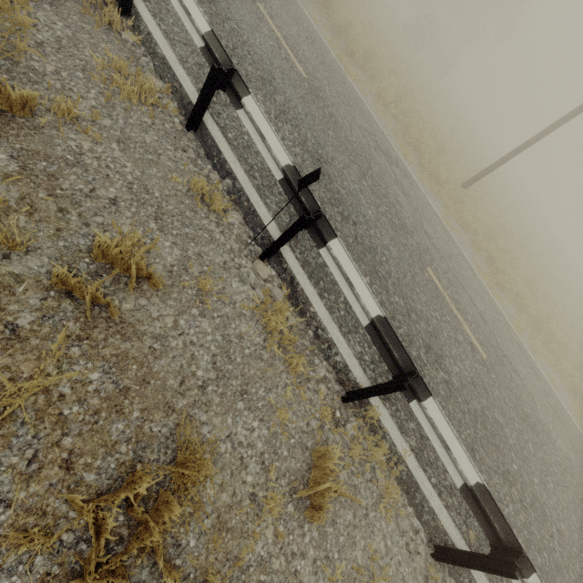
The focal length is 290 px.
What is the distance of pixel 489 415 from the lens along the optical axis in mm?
5125

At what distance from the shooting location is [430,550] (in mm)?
3354

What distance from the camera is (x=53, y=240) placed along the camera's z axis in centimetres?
238

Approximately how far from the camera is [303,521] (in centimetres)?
264

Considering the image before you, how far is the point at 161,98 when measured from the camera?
12.7ft

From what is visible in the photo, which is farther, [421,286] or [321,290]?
[421,286]

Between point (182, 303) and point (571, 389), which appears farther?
point (571, 389)

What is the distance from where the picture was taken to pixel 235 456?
8.28 ft

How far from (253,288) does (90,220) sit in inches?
67.1

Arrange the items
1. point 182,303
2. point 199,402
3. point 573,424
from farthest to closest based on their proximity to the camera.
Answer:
point 573,424, point 182,303, point 199,402

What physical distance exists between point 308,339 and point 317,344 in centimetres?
15

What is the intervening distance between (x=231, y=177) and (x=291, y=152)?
155 centimetres

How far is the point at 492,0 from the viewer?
32219mm

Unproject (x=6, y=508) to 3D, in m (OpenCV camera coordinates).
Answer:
(-1.62, 1.24, 1.66)

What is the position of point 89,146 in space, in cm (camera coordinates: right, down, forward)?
(-204, -147, 295)

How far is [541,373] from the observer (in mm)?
8484

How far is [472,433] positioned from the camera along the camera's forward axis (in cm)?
459

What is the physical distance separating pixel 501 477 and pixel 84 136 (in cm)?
717

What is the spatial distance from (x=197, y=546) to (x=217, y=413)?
90 cm

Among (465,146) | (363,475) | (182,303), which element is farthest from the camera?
(465,146)

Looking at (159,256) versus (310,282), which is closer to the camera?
(159,256)

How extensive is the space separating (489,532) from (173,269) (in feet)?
14.3

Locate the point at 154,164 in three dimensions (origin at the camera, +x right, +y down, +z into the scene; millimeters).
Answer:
(-1575, -1460, 3350)
